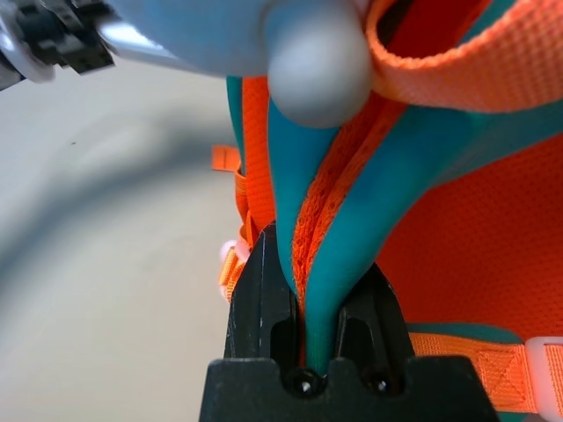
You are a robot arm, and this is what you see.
What is the distance between the camera and the surface at (x=311, y=309) (mm)? Number only. Answer: 81
Is the surface at (x=291, y=185) at a shallower depth than the surface at (x=97, y=363)? Answer: Yes.
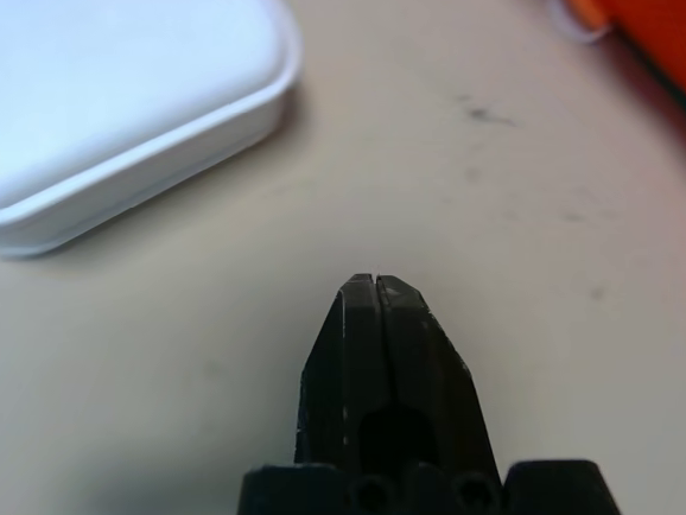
What is the distance between the camera and the surface at (x=389, y=213) (mm)? Number only. Answer: 139
Is the surface at (x=601, y=489) at a shallower depth than the surface at (x=430, y=175)? Answer: Yes.
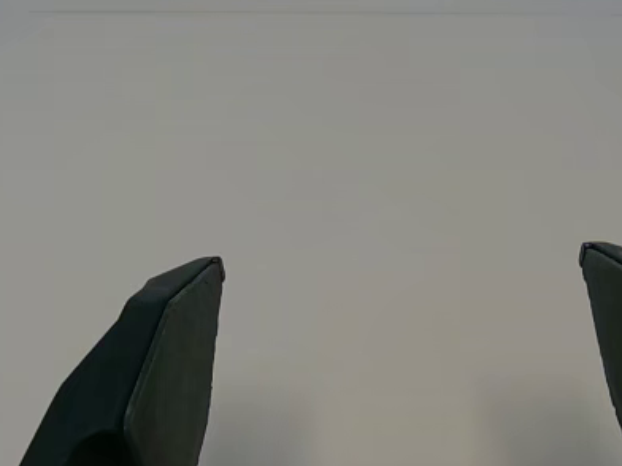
What is the distance between the camera and the surface at (x=189, y=409) (mm)? Number only. Answer: 100
